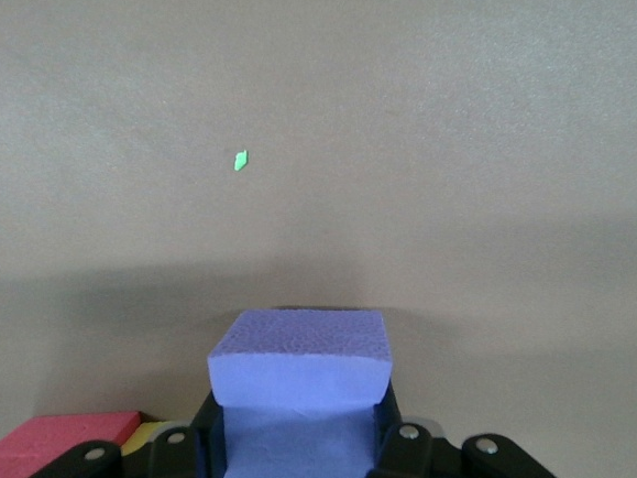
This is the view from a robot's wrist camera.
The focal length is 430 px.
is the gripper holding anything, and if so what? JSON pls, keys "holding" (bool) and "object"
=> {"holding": true, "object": "blue-purple foam block"}
What's the distance to the purple block seen at (300,356) from the camera position?
=> 0.122 m.
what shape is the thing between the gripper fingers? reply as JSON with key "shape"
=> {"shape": "rectangular block"}
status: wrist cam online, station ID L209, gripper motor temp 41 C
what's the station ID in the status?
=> L209
If I'm looking through this camera, how far away is point (484,324)?
=> 0.194 m.
depth of point (335,12)
=> 0.182 m.
Compute the depth of point (473,84) in camera coordinates.
=> 0.182 m.
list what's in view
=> blue-purple foam block, red block, a bit of something yellow, small green scrap, black gripper fingers with metal screws, grey surface
